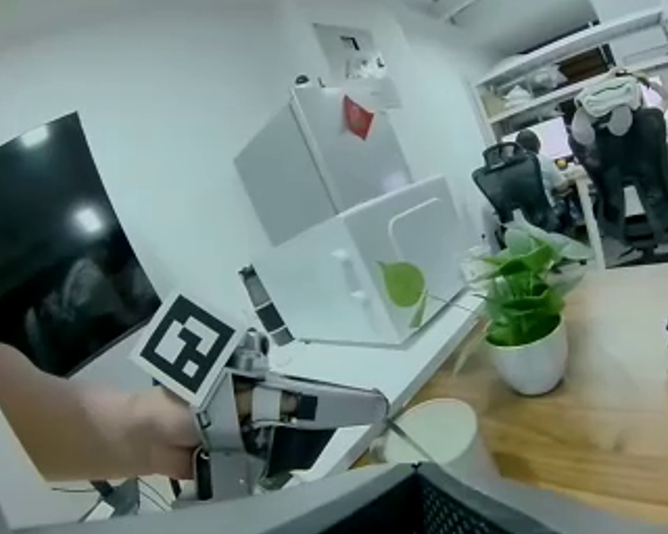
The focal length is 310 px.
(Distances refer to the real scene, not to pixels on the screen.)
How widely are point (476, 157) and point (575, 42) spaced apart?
1.413 metres

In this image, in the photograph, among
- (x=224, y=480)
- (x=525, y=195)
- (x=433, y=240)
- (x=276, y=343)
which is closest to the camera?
(x=224, y=480)

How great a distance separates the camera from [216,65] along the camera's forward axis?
60.81 inches

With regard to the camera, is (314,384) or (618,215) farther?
(618,215)

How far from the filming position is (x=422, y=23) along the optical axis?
2.516m

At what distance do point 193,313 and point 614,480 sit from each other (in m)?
0.357

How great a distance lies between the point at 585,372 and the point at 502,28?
13.830 feet

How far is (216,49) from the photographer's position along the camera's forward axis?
155.6 cm

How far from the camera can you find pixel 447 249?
2.041 ft

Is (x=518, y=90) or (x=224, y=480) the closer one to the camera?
(x=224, y=480)

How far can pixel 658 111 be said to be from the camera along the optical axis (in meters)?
0.893

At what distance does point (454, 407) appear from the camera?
23.7 cm

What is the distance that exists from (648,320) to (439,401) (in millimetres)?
333

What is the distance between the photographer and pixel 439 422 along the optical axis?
229 millimetres

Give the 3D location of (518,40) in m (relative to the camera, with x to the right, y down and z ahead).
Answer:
(2.027, -2.883, 3.073)

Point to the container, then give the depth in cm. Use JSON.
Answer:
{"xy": [439, 426], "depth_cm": 22.5}

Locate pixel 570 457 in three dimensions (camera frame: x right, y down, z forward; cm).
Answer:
(20.9, 17.4, 20.0)

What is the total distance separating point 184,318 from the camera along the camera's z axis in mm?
220
